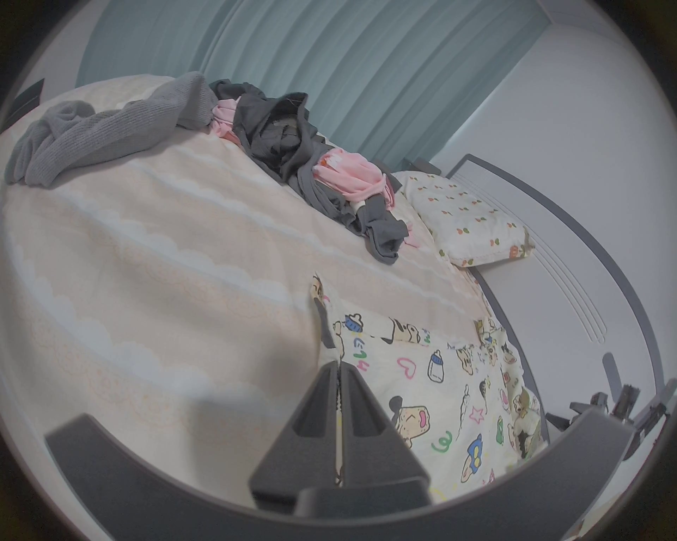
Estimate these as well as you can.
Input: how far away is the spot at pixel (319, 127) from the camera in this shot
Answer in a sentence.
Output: It's roughly 100.3 cm from the lens.
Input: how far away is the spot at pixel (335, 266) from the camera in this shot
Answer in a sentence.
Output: It's roughly 18.8 cm from the lens.
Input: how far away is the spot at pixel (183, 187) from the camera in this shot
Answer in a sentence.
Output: It's roughly 13.6 cm from the lens.
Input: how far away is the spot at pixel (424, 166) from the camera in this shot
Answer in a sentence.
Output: It's roughly 109.9 cm from the lens.
